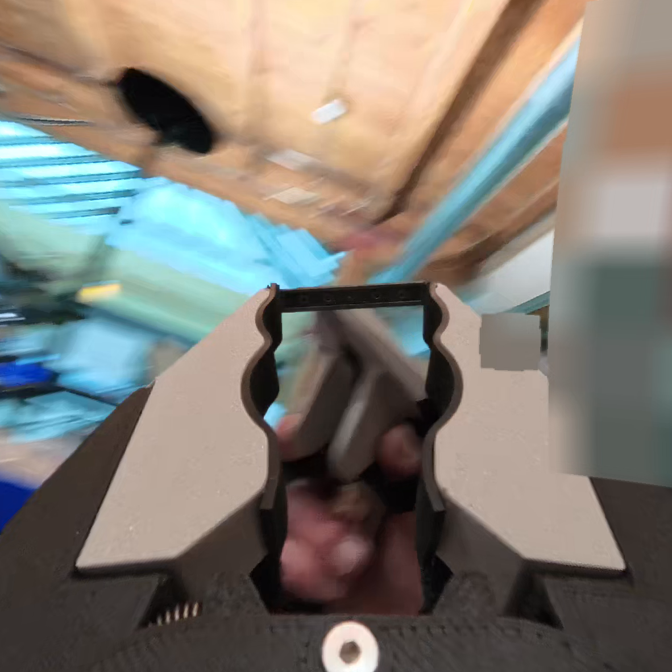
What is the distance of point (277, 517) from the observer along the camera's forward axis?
0.07 metres

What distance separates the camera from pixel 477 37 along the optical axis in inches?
96.47

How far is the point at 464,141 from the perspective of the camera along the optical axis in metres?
3.56

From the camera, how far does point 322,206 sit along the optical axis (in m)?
4.71

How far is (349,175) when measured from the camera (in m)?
4.47

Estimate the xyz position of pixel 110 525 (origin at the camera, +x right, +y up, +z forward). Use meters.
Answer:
(-0.032, -0.027, 0.068)

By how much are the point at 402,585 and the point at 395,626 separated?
17.3 centimetres

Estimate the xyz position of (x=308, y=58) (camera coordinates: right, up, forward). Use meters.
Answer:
(-0.174, 1.990, 3.282)

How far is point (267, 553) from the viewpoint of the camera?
3.06 inches

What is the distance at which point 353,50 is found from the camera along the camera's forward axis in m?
3.10

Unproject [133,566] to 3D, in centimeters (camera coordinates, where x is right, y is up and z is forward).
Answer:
(-2.7, -3.1, 6.3)

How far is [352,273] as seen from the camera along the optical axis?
472.9 cm

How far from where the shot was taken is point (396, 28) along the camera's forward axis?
111.54 inches
